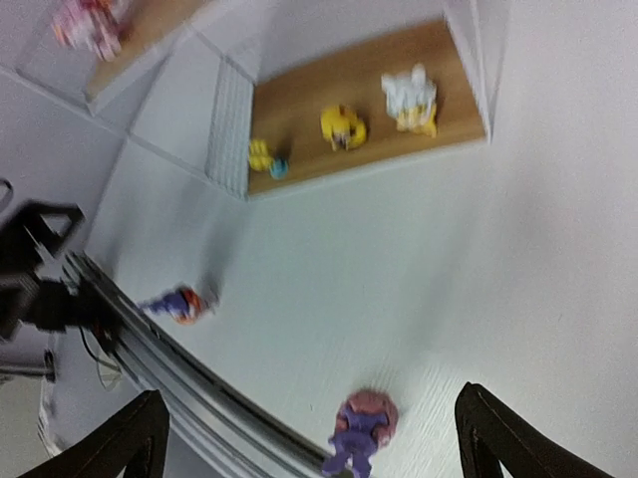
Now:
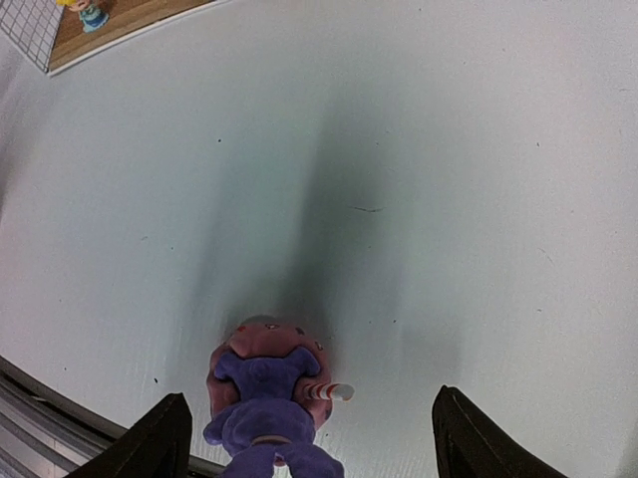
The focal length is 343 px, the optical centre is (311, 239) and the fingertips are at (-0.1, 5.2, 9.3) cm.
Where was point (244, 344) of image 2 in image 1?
[356, 404]
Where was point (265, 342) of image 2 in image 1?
[366, 405]
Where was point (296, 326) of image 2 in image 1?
[385, 398]
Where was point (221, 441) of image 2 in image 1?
[334, 444]
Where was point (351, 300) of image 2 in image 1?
[415, 392]
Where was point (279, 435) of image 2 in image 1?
[356, 448]
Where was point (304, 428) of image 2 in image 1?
[367, 448]
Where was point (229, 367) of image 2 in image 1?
[347, 414]
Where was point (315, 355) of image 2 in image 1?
[387, 417]
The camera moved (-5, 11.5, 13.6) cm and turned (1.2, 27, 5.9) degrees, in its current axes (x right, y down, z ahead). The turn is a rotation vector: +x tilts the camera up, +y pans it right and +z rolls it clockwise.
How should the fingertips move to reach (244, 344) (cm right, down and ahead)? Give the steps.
Same point in image 1: (356, 404)
Lens distortion: too large to triangulate
Depth by eye: about 14.1 cm
Right of the camera: about -2.9 cm
Down from the camera: about 4.5 cm
Offset = (right, down, depth) - fingertips = (-2.9, 4.5, 14.1) - (-0.1, 5.2, 9.3) = (-2.8, -0.7, 4.8) cm
Between the fingers? no
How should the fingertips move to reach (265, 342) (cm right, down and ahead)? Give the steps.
Same point in image 1: (366, 405)
Lens distortion: too large to triangulate
Depth by eye: about 14.0 cm
Right of the camera: about -2.0 cm
Down from the camera: about 4.3 cm
Offset = (right, down, depth) - fingertips = (-2.0, 4.3, 14.0) - (-0.1, 5.2, 9.3) = (-1.9, -0.9, 4.7) cm
Between the fingers? no
